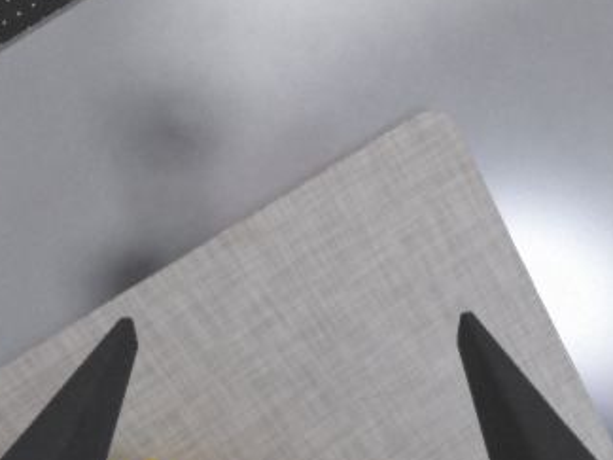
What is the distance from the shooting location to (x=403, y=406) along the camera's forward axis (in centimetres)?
19.6

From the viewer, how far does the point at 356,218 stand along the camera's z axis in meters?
0.180

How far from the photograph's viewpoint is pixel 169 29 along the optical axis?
159 millimetres

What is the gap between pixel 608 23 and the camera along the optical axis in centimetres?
19.1

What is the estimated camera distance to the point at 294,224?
0.577ft

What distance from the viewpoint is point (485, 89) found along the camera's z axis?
185 mm

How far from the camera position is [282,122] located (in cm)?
17.2
